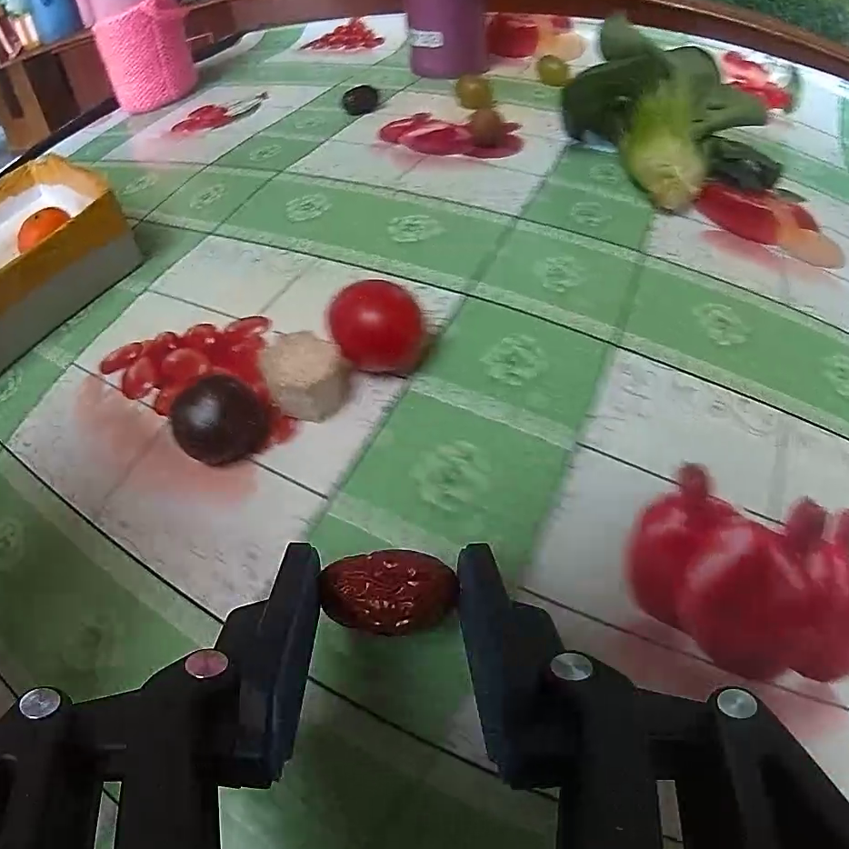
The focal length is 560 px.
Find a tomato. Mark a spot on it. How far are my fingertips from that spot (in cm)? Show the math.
Where the fingertips would meet: at (386, 568), depth: about 12.9 cm
Tomato: at (374, 318), depth: about 16.8 cm
Ahead = object depth - fingertip depth = 16.8 - 12.9 = 3.9 cm
Right of the fingertips: about -0.3 cm
Down from the fingertips: about -6.6 cm
Total distance = sqrt(ahead^2 + right^2 + down^2) = sqrt(3.9^2 + (-0.3)^2 + (-6.6)^2) = 7.7 cm
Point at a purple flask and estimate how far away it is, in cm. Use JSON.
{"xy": [434, 44], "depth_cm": 34.9}
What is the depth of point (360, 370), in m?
0.187
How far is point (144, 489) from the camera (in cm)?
16.9
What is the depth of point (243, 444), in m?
0.165
